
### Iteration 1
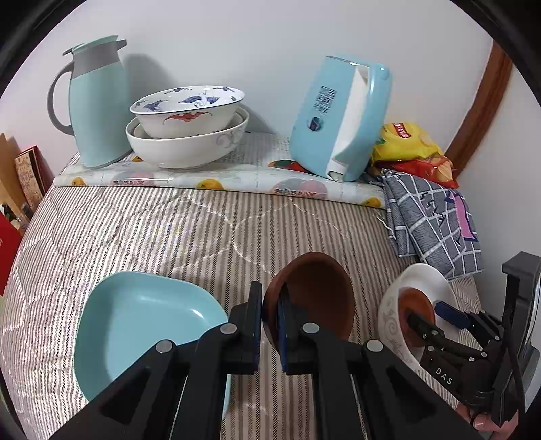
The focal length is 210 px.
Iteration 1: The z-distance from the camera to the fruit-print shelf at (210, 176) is 0.26 m.
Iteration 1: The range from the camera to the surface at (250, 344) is 0.07 m.

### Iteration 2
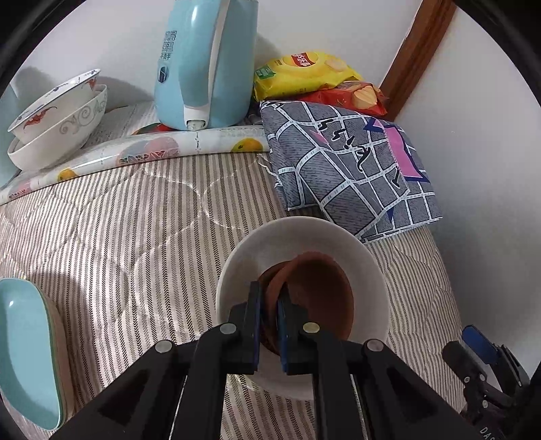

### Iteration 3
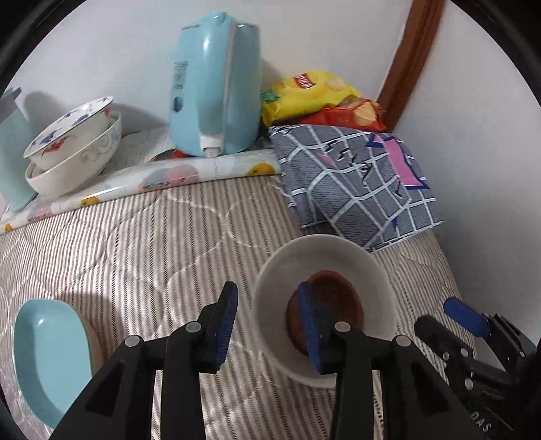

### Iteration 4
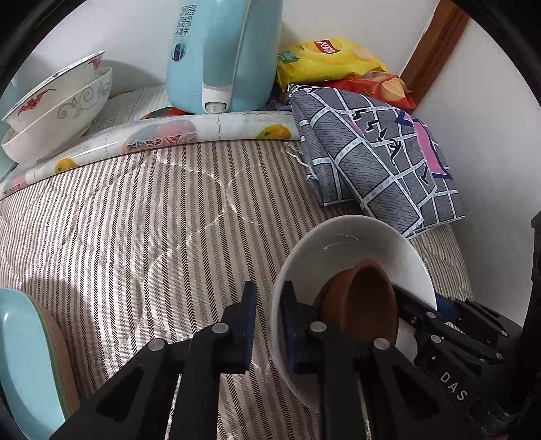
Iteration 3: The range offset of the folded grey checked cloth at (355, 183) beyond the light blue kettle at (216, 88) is 0.09 m.
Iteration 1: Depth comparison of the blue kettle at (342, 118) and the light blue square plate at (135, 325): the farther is the blue kettle.
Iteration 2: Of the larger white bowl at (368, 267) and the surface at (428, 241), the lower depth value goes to the larger white bowl at (368, 267).
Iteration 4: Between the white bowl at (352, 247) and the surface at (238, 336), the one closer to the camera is the surface at (238, 336).
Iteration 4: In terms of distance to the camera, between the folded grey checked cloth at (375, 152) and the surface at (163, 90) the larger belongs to the surface at (163, 90).
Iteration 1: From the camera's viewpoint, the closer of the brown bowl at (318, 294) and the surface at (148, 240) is the brown bowl at (318, 294).
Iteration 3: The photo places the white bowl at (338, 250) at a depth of 0.18 m.
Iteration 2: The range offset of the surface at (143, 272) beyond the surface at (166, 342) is 0.09 m.
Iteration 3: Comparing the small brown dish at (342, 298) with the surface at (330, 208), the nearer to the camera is the small brown dish at (342, 298).
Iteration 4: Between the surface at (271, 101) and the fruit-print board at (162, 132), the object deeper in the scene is the surface at (271, 101).
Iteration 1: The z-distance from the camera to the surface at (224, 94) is 0.30 m.
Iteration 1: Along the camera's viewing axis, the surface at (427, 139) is 0.30 m out.
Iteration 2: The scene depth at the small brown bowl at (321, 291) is 0.13 m.
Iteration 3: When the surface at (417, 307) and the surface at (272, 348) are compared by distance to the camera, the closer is the surface at (272, 348).
